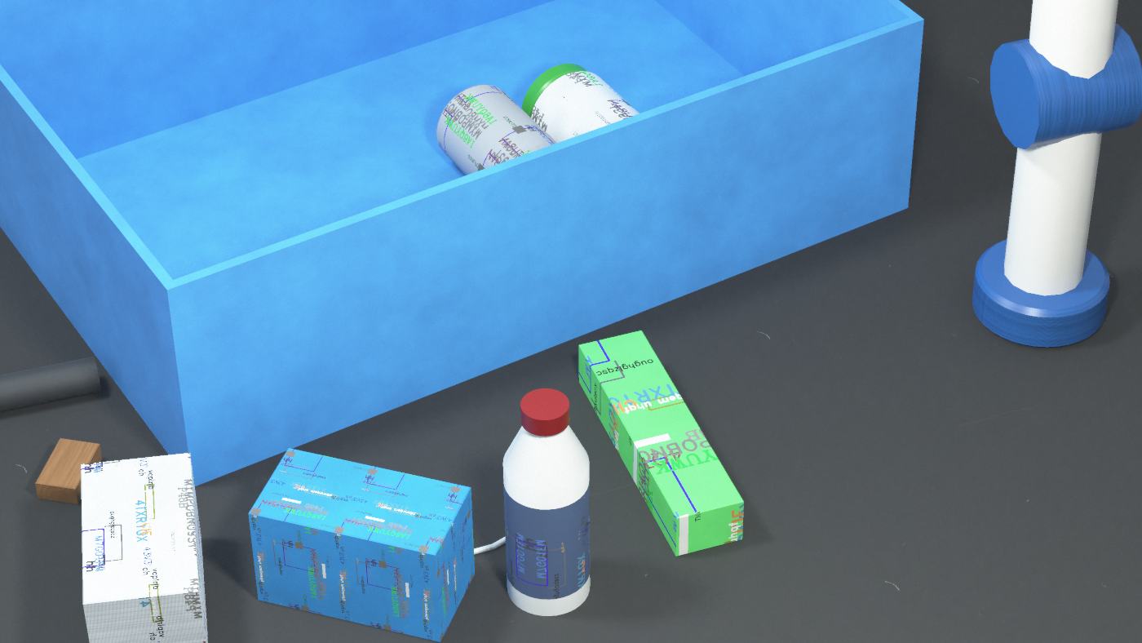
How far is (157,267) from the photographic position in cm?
175.6

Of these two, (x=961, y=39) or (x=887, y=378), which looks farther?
(x=961, y=39)

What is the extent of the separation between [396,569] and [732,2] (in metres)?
0.69

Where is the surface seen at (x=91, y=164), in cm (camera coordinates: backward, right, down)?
(-213.2, -37.5, -12.3)

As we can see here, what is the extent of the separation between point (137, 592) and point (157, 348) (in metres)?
0.21

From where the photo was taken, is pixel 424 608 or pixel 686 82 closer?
pixel 424 608

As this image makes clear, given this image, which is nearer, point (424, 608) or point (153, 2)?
point (424, 608)

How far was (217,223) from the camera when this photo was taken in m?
2.07

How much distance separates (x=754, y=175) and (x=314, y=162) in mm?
370

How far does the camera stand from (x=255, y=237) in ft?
6.74

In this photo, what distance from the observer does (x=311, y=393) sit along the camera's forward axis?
6.085ft

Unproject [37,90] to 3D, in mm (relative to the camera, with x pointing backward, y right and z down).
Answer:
(-2083, -407, -176)

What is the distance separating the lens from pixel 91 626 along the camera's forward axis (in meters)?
1.66

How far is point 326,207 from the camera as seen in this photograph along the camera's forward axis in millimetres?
2085

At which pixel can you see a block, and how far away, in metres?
(66, 470), 1.836 metres

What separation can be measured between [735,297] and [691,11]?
35.5cm

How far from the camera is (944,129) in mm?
2163

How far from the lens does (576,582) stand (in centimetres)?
173.6
